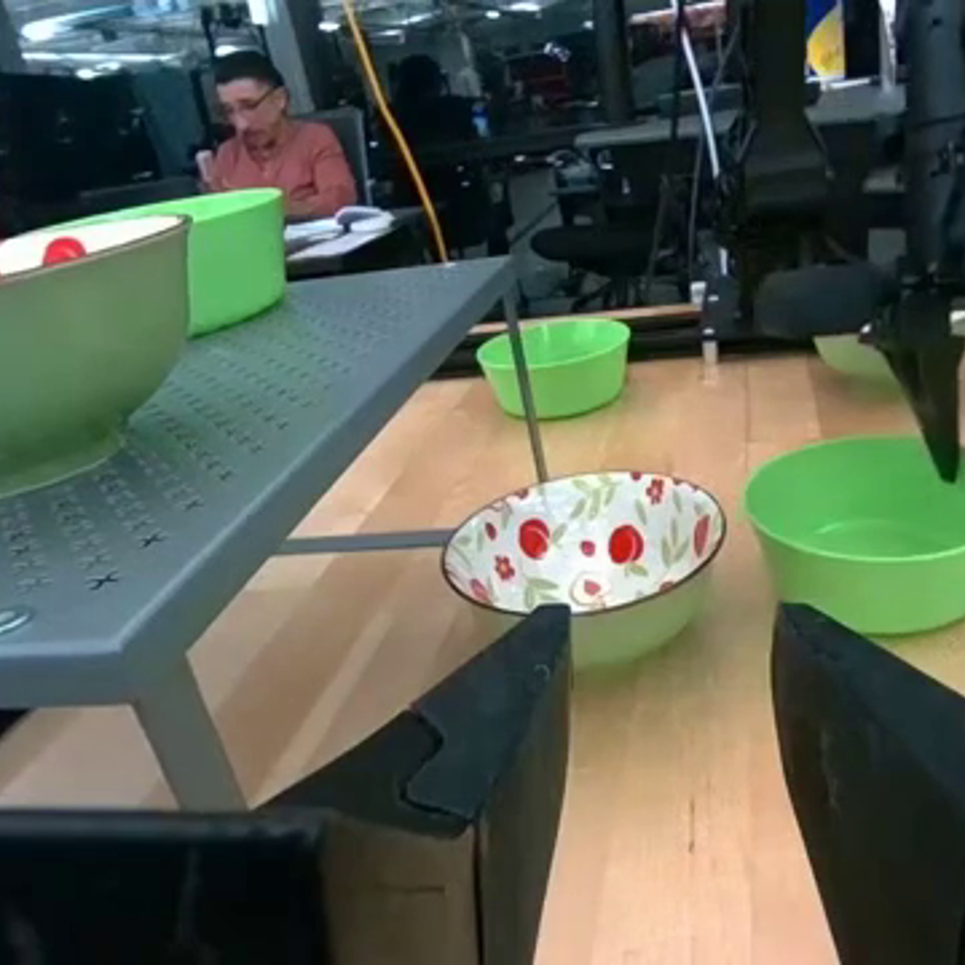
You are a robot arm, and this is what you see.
Would someone who claims the plain green mini bowl near [234, 269] lies right of the image centre be mistaken?

Yes

If the plain green mini bowl near [234, 269] is the target, which direction of camera turn would worsen the aim, left or right?

Right

